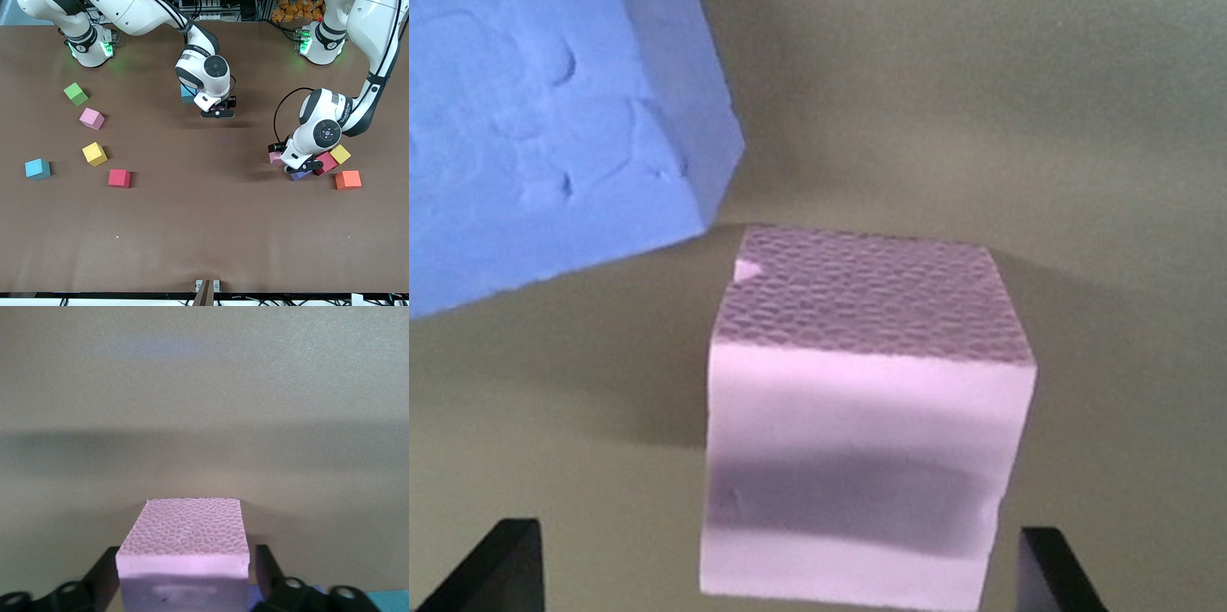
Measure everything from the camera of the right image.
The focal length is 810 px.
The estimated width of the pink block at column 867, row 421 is 5.9 cm.
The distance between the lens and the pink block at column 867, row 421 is 15.1 cm.
